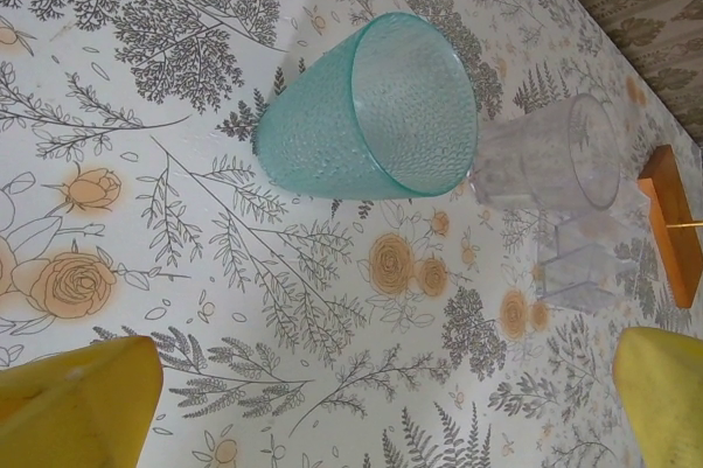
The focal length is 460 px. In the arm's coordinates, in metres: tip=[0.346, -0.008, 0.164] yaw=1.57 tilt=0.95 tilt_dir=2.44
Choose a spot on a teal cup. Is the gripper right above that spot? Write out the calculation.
Teal cup: pixel (368, 106)
Spot straight below the gripper: (162, 321)
Offset right in the image ≈ 0.087 m
Offset up in the image ≈ 0.112 m
Image right, in the arm's axes = (cos(yaw), sin(yaw)) = (cos(1.57), sin(1.57)) = (0.001, 1.000)
Image up, in the arm's axes = (-sin(yaw), cos(yaw)) = (-1.000, 0.001)
Move = offset right * image right + offset up * image up = 0.087 * (0.001, 1.000) + 0.112 * (-1.000, 0.001) = (-0.112, 0.087) m
Target = tip + move = (0.346, -0.008) + (-0.112, 0.087) = (0.234, 0.079) m
Distance to move = sqrt((-0.112)^2 + 0.087^2) = 0.142 m
Lined up (within 0.02 m)? 0.142 >= 0.02, so no
